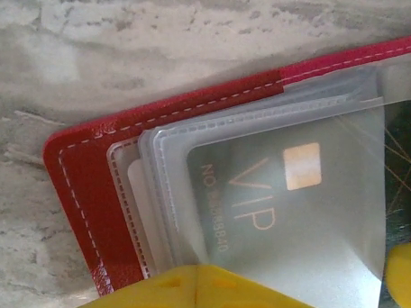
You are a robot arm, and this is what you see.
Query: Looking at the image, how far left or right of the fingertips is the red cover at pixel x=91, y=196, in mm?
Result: left by 24
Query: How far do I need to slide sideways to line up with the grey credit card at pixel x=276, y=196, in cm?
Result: right by 2.0
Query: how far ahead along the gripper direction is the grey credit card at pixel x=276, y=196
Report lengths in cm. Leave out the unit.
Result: 0.6
